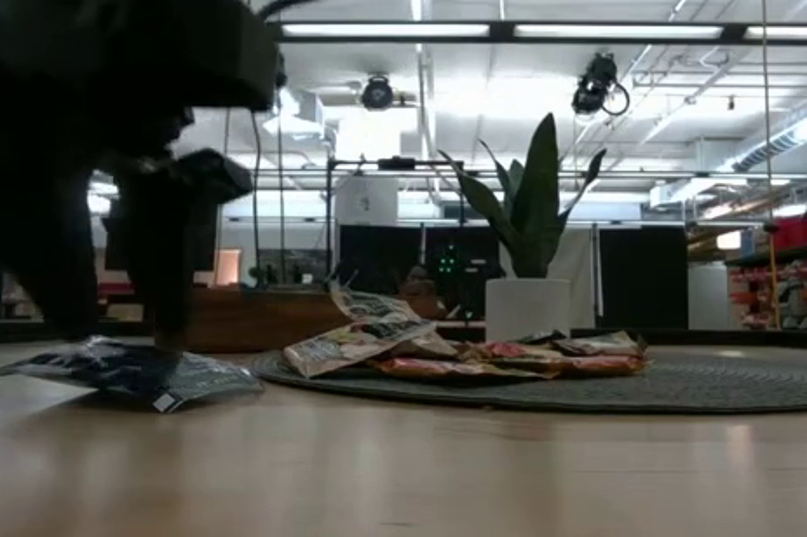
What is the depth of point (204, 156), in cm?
29.5
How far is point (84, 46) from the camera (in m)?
0.215
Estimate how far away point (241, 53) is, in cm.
22.2
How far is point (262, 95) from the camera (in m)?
0.242
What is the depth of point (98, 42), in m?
0.215
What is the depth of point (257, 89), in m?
0.237
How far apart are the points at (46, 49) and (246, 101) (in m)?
0.082
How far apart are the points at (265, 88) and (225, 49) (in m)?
0.030
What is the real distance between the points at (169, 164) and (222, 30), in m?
0.098
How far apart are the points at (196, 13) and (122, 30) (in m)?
0.029
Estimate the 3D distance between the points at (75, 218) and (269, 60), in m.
0.101
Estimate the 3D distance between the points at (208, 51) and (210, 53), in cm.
0.1
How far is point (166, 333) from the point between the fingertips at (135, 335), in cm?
2.5
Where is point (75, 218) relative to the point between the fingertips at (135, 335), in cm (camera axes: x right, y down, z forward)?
-0.6, -4.5, -2.9
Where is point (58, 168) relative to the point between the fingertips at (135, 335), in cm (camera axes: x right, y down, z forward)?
-0.7, -6.2, -3.7
